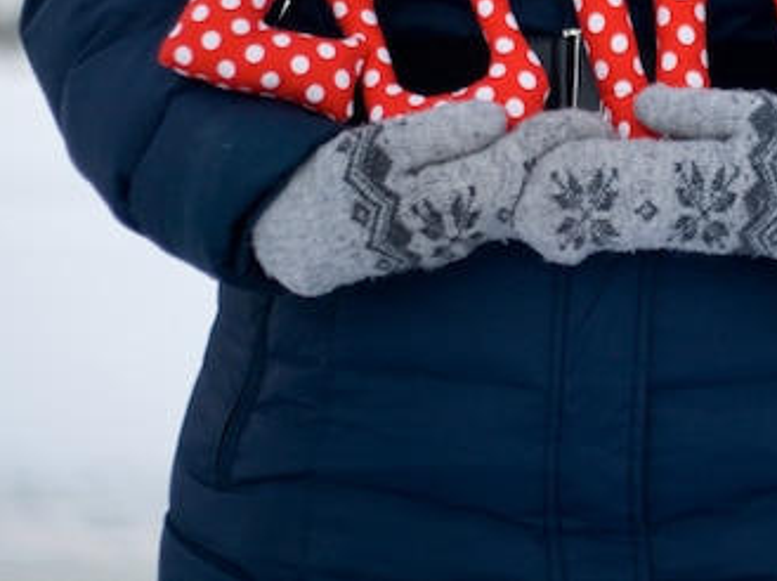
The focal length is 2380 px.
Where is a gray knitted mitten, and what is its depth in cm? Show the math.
Location: (405, 192)
Edge pixels: (258, 258), (593, 116)
Size in pixels = √((593 - 258)² + (258 - 116)²) = 364 px
Real size ≈ 19.6 cm
Depth = focal length · real size / size in pixels = 2380 · 19.6 / 364 = 128.2 cm
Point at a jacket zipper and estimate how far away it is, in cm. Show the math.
Location: (244, 397)
Edge pixels: (218, 485), (272, 298)
Size in pixels = √((272 - 218)² + (485 - 298)²) = 195 px
Real size ≈ 11.6 cm
Depth = focal length · real size / size in pixels = 2380 · 11.6 / 195 = 141.6 cm
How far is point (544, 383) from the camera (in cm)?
135.7
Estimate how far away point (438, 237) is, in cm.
128.0
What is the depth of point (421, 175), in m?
1.279
